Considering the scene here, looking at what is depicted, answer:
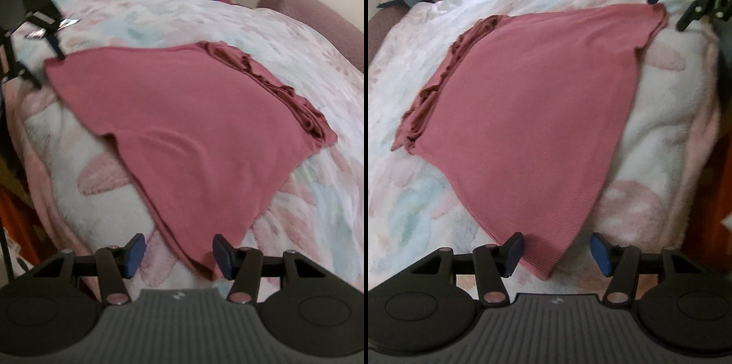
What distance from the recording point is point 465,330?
4.4 cm

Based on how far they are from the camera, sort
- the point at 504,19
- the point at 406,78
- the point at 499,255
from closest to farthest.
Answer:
the point at 499,255, the point at 504,19, the point at 406,78

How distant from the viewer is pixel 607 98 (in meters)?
0.17

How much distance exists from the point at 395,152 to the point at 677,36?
0.54 meters

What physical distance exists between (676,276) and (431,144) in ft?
1.09

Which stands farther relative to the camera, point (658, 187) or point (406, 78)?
point (406, 78)

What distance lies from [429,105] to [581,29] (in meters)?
0.30

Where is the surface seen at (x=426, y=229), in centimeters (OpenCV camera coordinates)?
(-16.6, 6.3, 24.0)

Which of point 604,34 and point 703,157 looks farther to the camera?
point 604,34

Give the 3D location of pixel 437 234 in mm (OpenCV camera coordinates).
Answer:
(-121, 55, 194)

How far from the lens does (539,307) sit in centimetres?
5.8

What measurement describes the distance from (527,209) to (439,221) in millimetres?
115

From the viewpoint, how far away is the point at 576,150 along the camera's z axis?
170 millimetres

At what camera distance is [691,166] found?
0.14m

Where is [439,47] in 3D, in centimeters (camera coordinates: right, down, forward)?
(-35.8, -43.4, 49.7)

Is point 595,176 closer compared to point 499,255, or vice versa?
point 499,255

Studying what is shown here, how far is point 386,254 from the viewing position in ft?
0.93

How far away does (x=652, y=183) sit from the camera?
0.461 feet

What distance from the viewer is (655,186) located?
139 millimetres

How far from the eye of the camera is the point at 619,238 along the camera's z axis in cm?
13.0

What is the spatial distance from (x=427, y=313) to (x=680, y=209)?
0.16 meters

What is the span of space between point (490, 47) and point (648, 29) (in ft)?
0.86

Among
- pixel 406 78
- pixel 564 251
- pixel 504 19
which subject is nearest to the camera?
pixel 564 251
